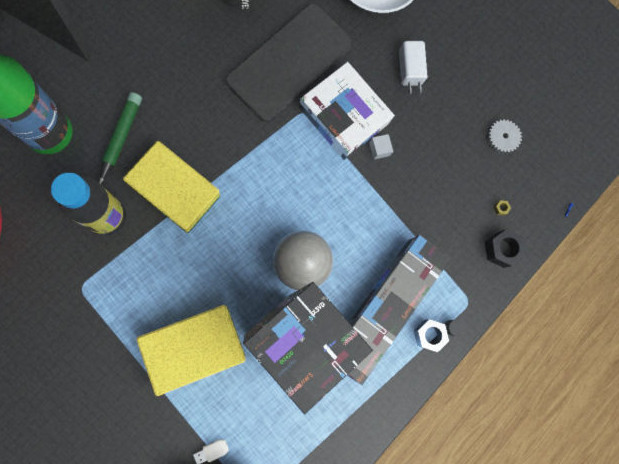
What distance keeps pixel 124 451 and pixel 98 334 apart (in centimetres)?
12.9

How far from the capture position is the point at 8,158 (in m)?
0.55

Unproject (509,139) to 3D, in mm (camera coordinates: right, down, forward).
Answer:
(247, -114, 624)

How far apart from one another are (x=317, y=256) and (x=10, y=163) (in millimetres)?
366

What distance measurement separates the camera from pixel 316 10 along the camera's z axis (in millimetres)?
623

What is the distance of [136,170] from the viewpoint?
0.54 metres

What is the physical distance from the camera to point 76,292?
53.5 centimetres

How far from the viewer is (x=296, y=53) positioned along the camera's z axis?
60.9 cm

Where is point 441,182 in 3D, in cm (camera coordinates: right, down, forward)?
(16.1, -6.0, 61.2)

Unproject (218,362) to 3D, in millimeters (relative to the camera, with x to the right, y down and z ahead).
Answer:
(-95, 136, 501)

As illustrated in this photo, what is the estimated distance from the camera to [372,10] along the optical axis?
2.018ft

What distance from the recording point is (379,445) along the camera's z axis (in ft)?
1.79

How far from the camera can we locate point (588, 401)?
1539mm

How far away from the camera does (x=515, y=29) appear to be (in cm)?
66.2

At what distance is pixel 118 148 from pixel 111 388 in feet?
0.88
